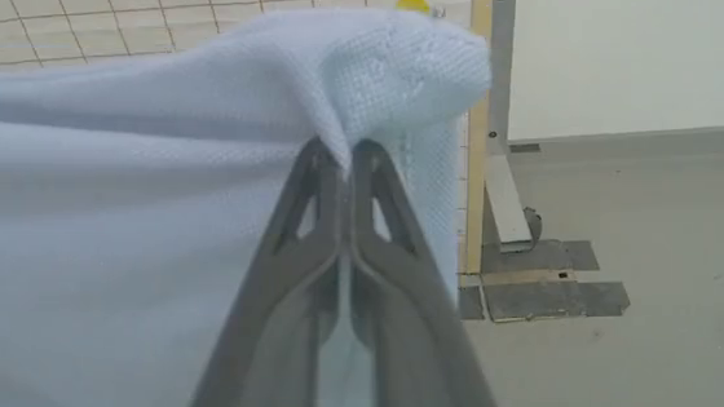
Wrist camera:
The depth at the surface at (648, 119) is 0.848 metres.
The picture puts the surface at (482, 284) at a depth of 0.795 metres.
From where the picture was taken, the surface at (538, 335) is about 0.760 metres away.
